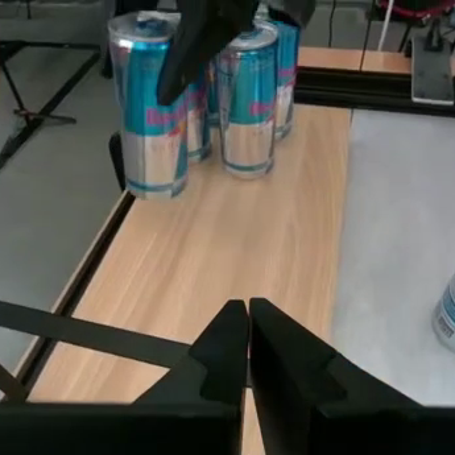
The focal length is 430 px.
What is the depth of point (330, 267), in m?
0.343
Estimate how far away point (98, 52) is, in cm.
268.3
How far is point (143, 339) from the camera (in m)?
0.164
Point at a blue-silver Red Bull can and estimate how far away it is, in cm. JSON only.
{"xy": [247, 57], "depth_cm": 33.1}
